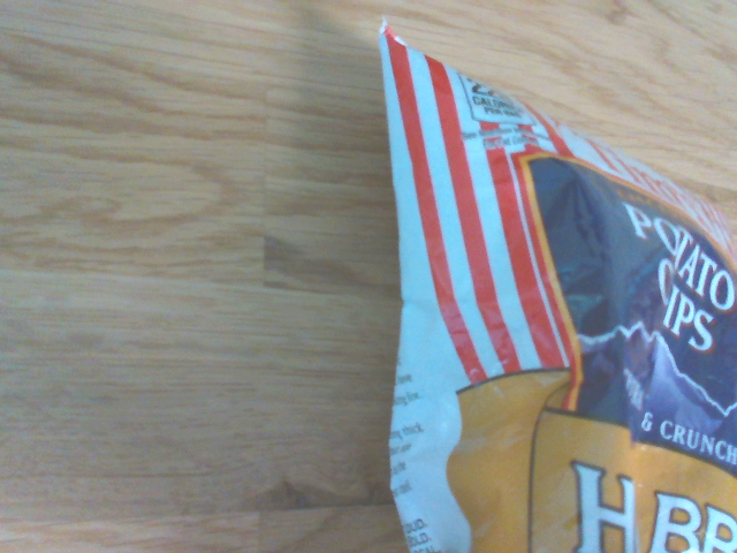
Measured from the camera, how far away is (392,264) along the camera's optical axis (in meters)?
0.20

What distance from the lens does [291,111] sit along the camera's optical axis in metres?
0.19

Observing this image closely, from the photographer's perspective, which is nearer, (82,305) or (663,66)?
(82,305)

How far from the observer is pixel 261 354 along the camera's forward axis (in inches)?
6.98

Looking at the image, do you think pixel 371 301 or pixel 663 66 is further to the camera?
pixel 663 66

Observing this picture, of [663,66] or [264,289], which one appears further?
[663,66]

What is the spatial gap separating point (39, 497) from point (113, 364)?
3.1cm

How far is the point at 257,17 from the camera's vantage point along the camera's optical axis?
0.636ft

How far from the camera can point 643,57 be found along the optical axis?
10.33 inches

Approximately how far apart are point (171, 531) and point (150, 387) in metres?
0.03

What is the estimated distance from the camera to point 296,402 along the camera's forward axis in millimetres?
179

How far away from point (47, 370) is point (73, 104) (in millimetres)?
63

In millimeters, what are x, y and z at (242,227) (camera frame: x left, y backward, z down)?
(33, -181, -13)

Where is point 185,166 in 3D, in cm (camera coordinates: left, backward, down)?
(4.6, -17.7, -2.8)

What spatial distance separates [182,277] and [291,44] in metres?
0.07

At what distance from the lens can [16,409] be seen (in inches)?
6.00

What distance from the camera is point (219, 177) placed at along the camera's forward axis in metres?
0.18

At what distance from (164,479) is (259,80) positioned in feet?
0.35

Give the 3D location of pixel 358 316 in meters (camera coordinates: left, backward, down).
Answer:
(0.003, -0.191, 0.010)

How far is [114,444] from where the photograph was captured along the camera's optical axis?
0.523 ft

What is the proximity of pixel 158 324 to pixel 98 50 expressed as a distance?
6.9 centimetres
